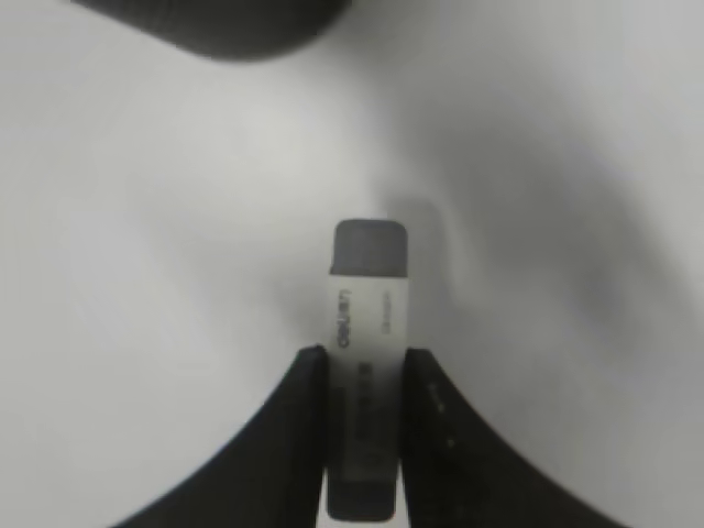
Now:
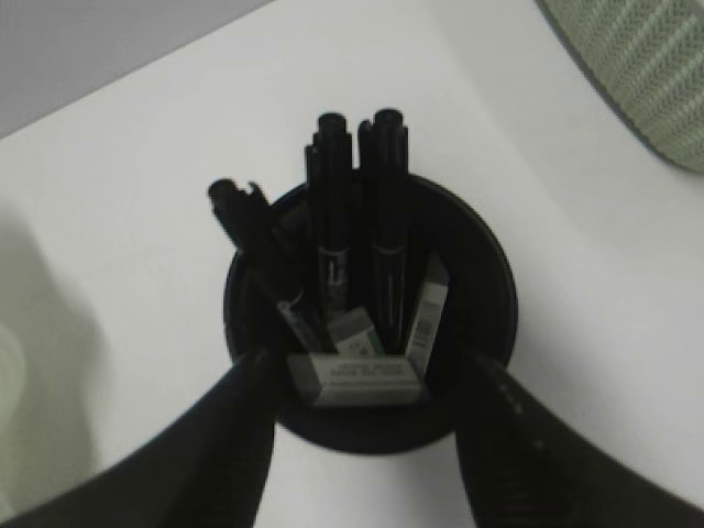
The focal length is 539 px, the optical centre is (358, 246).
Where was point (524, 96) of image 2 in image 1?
out of view
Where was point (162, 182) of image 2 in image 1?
out of view
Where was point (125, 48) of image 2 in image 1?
out of view
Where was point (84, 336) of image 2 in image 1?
out of view
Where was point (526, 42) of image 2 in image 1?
out of view
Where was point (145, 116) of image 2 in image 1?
out of view
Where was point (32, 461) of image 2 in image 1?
out of view
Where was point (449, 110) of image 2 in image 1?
out of view
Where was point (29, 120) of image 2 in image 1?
out of view
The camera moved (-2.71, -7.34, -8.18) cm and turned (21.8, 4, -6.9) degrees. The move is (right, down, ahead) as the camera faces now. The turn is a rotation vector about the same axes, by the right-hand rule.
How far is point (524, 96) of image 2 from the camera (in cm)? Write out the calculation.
Match in image 1: out of view, so can't triangulate
Estimated depth ≈ 28.6 cm
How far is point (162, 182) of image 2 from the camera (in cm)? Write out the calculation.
Match in image 1: out of view, so can't triangulate
Estimated depth ≈ 28.9 cm
